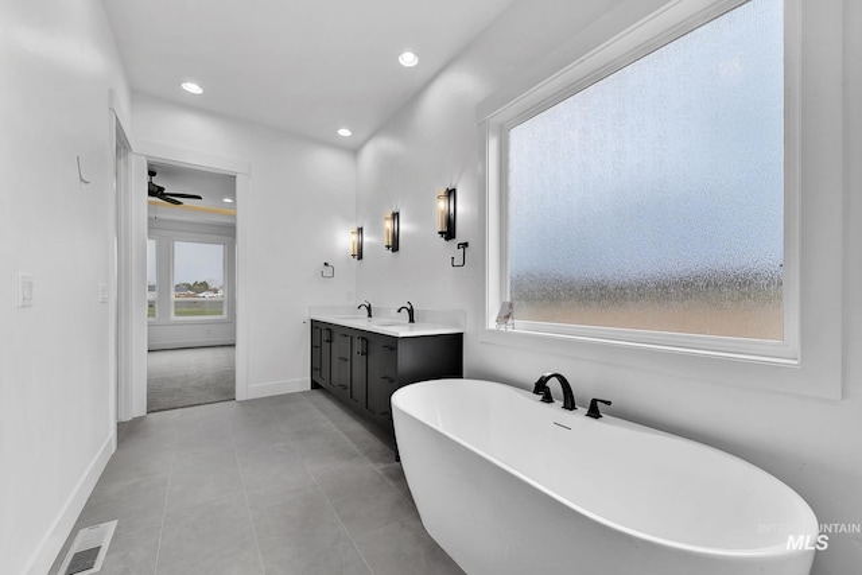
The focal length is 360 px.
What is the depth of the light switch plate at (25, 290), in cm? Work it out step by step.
Edges: (25, 274), (25, 307)
Real span ≈ 11.9 cm
Apparent span = 307 − 274 = 33 px
Depth = focal length × real span / apparent span = 360 × 11.9 / 33 = 129.8 cm
